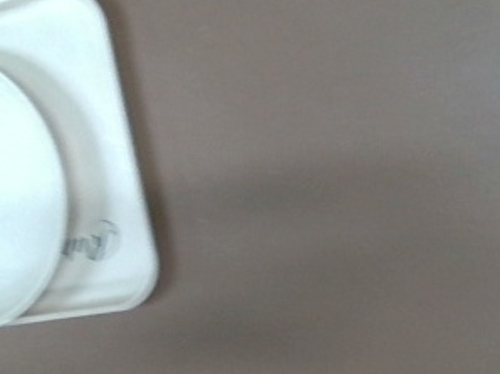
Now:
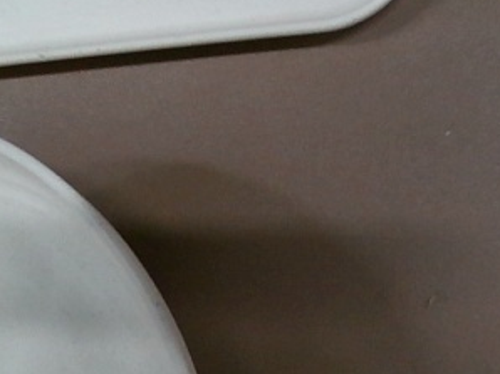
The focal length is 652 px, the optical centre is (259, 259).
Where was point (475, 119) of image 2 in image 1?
[198, 338]
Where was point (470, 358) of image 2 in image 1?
out of view
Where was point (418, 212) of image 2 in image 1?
out of view
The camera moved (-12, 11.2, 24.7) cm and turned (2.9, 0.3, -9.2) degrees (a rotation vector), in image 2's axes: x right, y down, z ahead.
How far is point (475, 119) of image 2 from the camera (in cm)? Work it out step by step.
Match in image 1: (198, 338)
Lens distortion: small
With the camera's turn undone = (198, 338) rotated by (-2.9, -0.3, 9.2) degrees = (180, 360)
Parallax in x = 180 - 475 = -295 px
Pixels from centre = 180 - 259 = -79 px
Depth = (focal length * move right - pixels from centre * move ahead) / parallax = (652 * (-12) - (-79) * 24.7) / (-295) = (-7824 - (-1951.3)) / (-295) = -5872.7 / (-295) = 19.9 cm
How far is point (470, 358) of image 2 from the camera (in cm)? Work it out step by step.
Match in image 1: out of view, so can't triangulate
Depth ~ 20.5 cm
